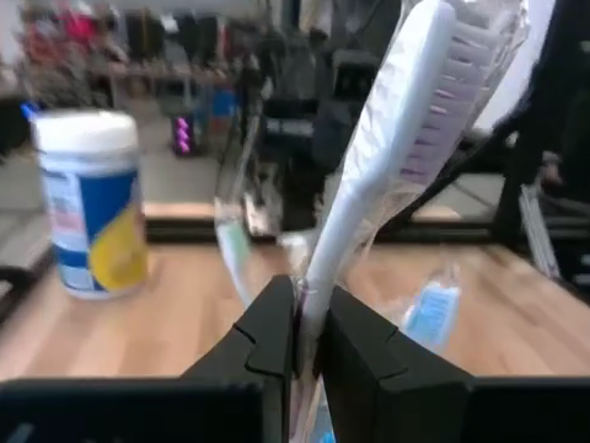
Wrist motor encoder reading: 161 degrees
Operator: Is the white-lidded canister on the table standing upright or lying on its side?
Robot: Standing upright
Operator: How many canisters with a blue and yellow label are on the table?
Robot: One
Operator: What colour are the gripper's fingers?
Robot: Black
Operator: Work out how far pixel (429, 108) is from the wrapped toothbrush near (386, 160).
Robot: About 0.5in.
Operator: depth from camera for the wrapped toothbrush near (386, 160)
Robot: About 3.0in.
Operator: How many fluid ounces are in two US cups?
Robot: Two US cups hold 16 US fluid ounces.
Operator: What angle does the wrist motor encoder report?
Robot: The wrist motor encoder reports 161 degrees.
